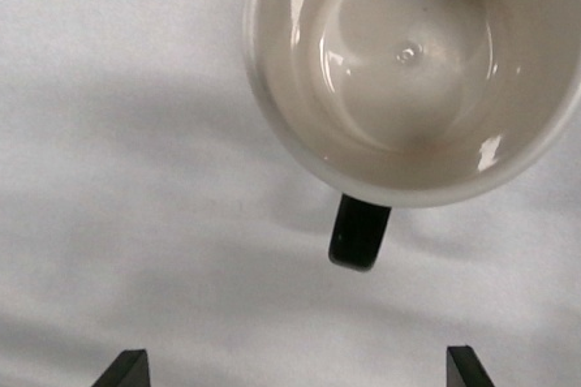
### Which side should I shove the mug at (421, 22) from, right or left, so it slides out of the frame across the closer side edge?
left

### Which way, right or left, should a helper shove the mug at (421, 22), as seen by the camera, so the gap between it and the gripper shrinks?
left

